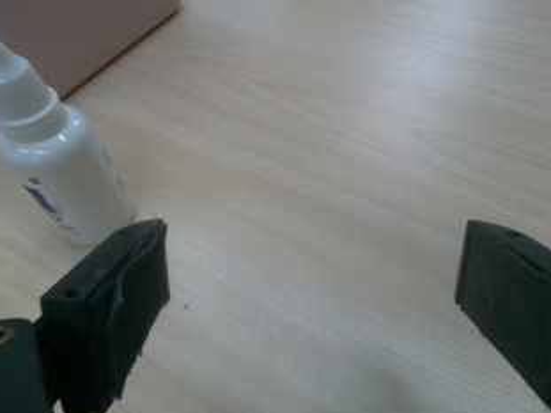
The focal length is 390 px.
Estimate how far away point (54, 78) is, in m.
0.22
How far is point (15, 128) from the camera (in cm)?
11.5
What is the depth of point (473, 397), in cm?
13.0
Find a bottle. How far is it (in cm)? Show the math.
Position in the image: (52, 151)
Endpoints: (6, 162), (74, 107)
Size in pixels = sqrt((74 - 6)**2 + (162 - 107)**2) = 87 px
True size ~ 2.8 cm
Depth = focal length * true size / size in pixels = 390 * 2.8 / 87 = 12.6 cm
